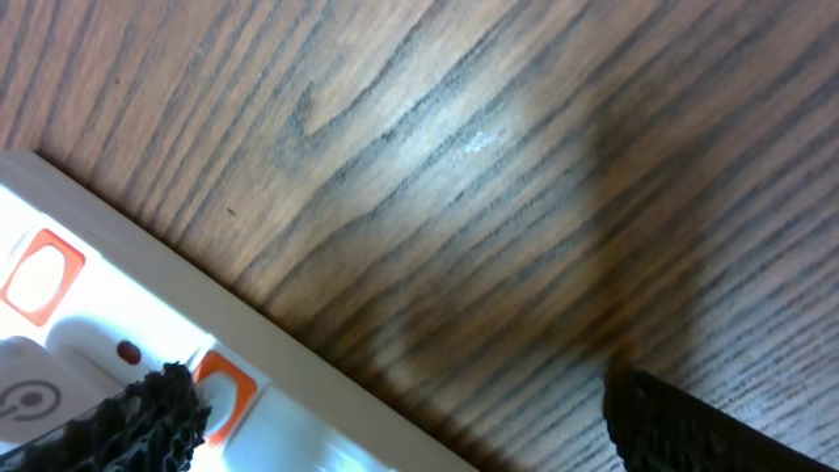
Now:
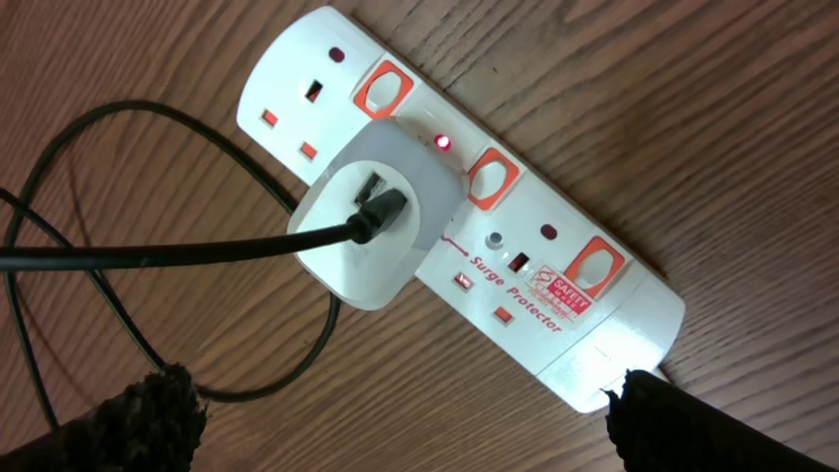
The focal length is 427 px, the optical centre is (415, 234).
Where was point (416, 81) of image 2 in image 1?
[89, 256]
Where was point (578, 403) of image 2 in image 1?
out of view
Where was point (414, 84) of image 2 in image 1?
[87, 261]
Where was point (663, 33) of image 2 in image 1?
[456, 136]
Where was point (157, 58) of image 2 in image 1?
out of view
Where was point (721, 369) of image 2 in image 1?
out of view
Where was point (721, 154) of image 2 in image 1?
[593, 321]
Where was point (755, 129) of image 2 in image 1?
[639, 279]
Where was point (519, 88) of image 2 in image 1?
[271, 236]
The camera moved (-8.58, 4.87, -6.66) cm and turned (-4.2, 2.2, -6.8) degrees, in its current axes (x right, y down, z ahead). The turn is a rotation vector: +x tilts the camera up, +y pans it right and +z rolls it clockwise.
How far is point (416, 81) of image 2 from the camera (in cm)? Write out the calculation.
Same point in image 1: (89, 256)
Lens distortion: small
Corrected for the turn = (89, 256) rotated by (4.2, -2.2, 6.8) degrees = (63, 184)
Parallax in x = 63 - 416 = -353 px
Pixels from centre = 63 - 415 = -352 px
Depth = (focal length * move right - pixels from centre * move ahead) / parallax = (427 * (-8.58) - (-352) * (-6.66)) / (-353) = (-3663.66 - 2344.32) / (-353) = -6007.98 / (-353) = 17.0 cm
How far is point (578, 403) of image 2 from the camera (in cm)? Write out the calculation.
Same point in image 1: out of view, so can't triangulate
Estimated depth ~ 18.1 cm
